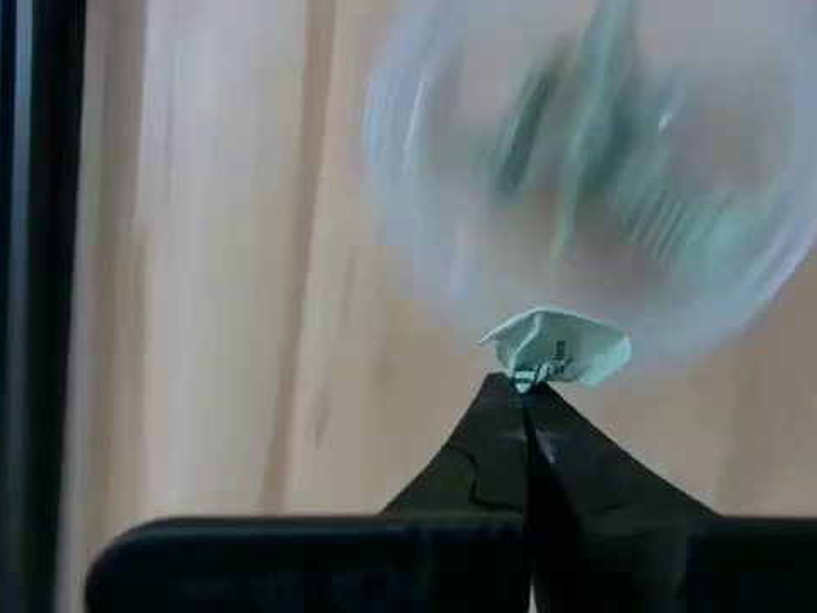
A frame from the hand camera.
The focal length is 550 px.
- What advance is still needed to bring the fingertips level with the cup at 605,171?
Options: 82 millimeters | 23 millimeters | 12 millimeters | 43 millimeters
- 82 millimeters
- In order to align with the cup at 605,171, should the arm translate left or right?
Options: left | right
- right
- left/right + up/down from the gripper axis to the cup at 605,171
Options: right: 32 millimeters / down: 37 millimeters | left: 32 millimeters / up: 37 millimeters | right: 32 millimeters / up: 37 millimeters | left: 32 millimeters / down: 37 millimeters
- right: 32 millimeters / up: 37 millimeters
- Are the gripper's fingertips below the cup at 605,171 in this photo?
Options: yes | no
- yes
